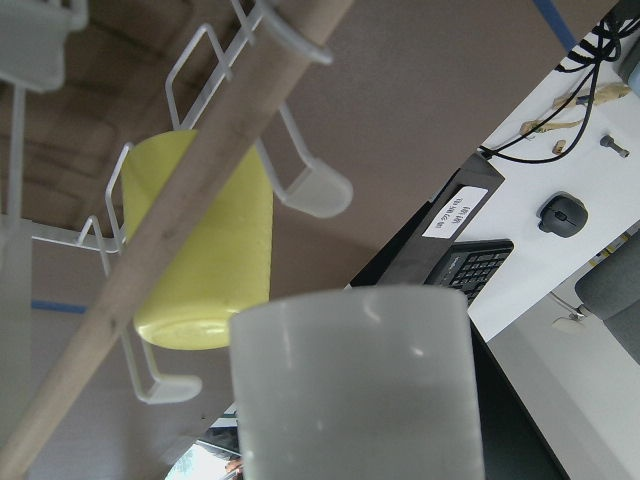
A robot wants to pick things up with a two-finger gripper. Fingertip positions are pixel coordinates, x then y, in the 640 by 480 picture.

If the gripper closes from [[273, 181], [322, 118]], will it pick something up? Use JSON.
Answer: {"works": true}

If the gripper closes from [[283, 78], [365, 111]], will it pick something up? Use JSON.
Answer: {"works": false, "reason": "slips"}

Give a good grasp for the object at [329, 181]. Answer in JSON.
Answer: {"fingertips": [[244, 180], [342, 123]]}

